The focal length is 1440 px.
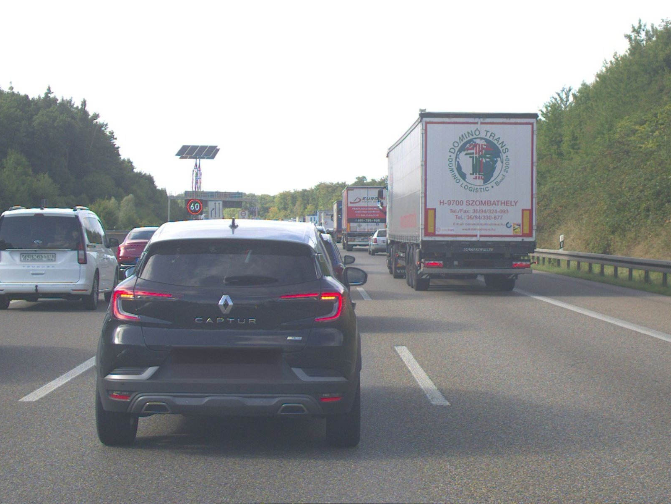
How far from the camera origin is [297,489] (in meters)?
8.45

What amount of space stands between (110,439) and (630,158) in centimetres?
6817

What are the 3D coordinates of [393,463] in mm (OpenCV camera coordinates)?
(374, 1354, 9267)

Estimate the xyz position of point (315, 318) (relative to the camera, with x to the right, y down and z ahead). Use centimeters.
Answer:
(-13, 42, 905)

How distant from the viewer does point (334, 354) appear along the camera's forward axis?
9.08m

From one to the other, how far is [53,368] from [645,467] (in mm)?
7676

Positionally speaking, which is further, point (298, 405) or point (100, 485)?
point (298, 405)

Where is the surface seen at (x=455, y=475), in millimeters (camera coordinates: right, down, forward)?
(745, 1373, 8923)

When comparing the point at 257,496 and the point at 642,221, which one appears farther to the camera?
the point at 642,221

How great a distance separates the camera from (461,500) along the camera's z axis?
26.5 ft

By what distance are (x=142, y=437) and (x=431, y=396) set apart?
12.5ft

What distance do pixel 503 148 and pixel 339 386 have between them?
73.8 feet

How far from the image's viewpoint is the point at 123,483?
8.58m

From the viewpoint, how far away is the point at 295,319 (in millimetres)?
9048

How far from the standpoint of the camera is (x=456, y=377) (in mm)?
14629

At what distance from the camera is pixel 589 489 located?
8.44 m

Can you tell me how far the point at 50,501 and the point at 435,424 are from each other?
159 inches

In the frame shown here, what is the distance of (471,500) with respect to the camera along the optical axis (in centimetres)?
809

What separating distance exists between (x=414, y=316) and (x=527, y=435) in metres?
13.8

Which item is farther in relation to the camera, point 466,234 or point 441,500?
point 466,234

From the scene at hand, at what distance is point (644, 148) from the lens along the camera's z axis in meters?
75.1

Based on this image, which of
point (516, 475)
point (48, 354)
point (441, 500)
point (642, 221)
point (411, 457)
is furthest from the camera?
point (642, 221)

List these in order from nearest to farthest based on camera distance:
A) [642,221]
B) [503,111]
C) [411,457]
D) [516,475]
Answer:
[516,475]
[411,457]
[503,111]
[642,221]
